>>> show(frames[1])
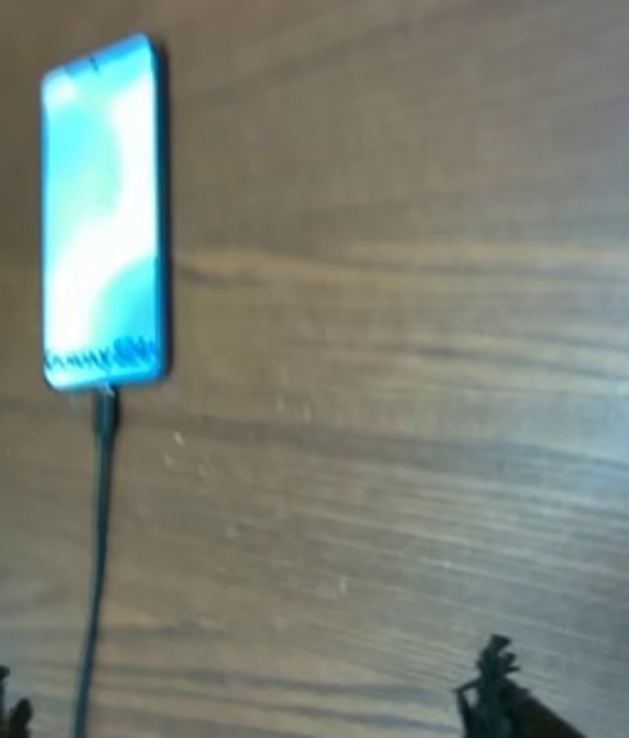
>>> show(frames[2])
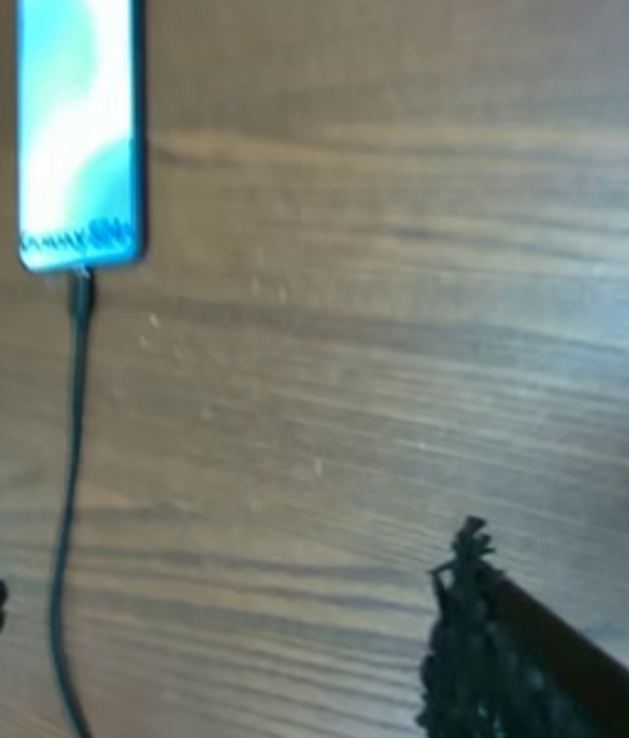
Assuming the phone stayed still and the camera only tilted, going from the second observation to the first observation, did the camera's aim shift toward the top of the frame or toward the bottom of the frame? toward the top of the frame
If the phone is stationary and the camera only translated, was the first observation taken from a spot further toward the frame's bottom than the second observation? no
